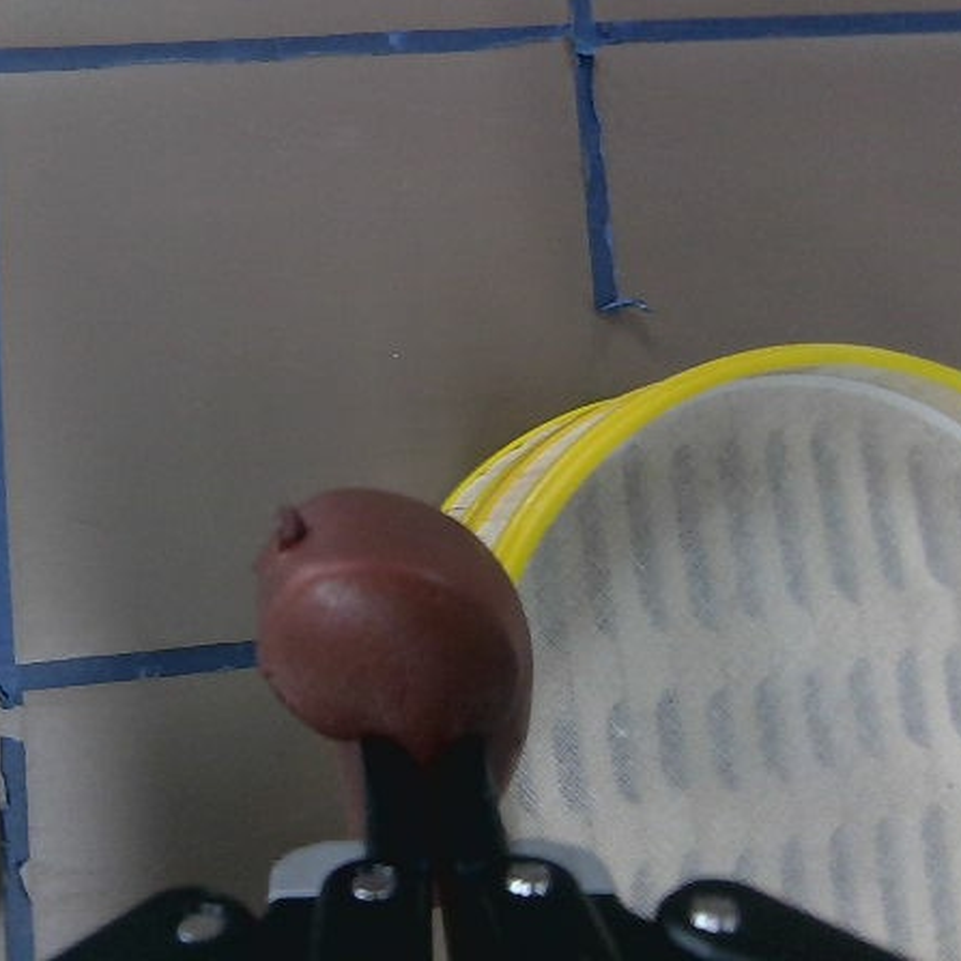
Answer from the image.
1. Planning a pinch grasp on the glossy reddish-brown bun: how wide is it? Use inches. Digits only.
1.8
